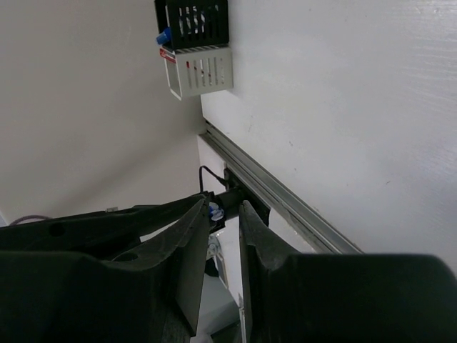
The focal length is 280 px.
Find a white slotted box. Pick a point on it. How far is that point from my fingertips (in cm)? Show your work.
Where the fingertips would meet: at (223, 205), depth ≈ 14.9 cm
White slotted box: at (197, 71), depth ≈ 49.7 cm
Ahead = object depth − fingertip depth = 49.7 − 14.9 = 34.8 cm
Right of the fingertips ≈ -6.0 cm
Down from the fingertips ≈ -19.4 cm
Distance = √(ahead² + right² + down²) = √(34.8² + (-6.0)² + (-19.4)²) = 40.3 cm
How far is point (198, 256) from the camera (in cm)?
12.3
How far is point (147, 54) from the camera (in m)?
0.678
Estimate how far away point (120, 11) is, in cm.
61.6
